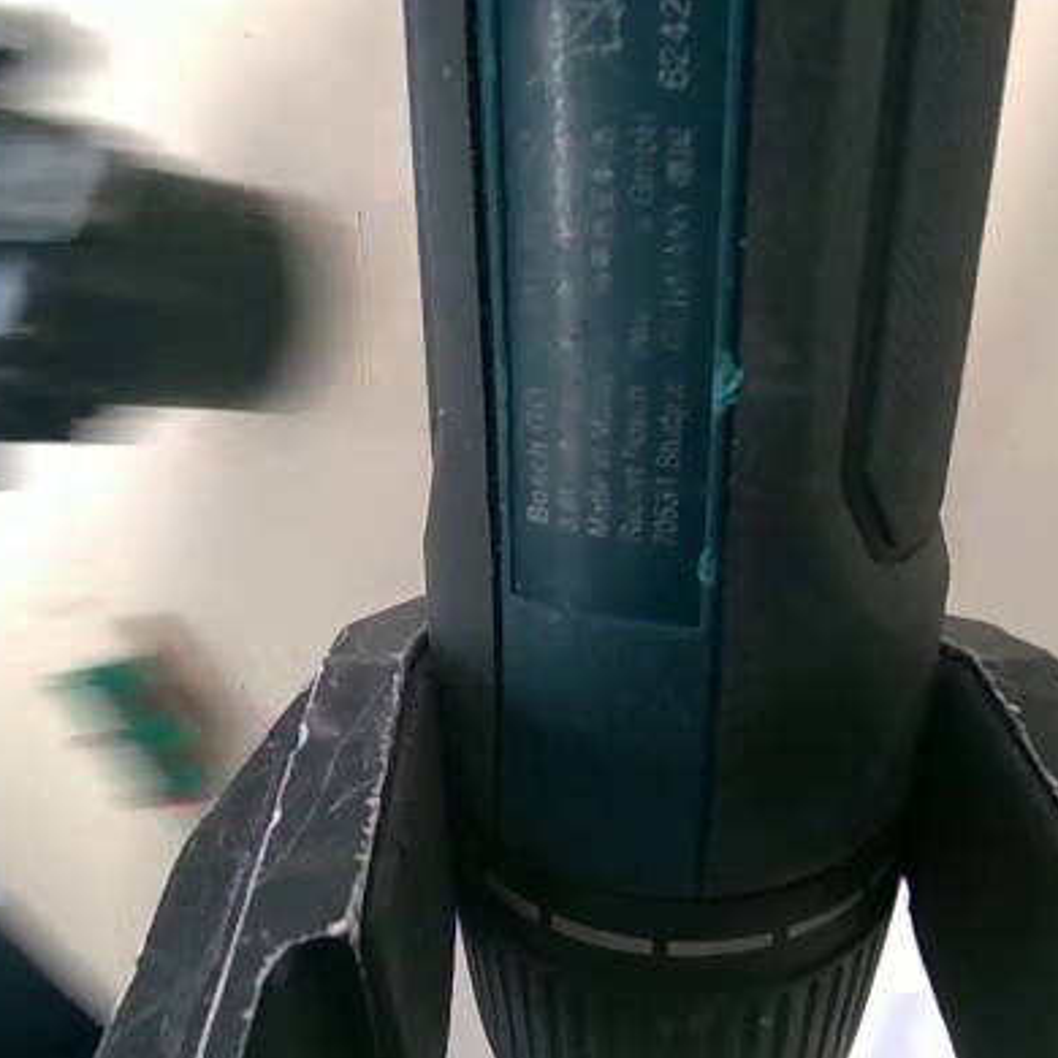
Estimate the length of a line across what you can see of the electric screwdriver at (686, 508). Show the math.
True span ≈ 3.2 cm
Opposite edges: (432, 508), (937, 508)
Span in the image = 937 − 432 = 505 px
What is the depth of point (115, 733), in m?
0.23
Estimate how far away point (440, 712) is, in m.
0.08
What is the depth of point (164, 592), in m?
0.24
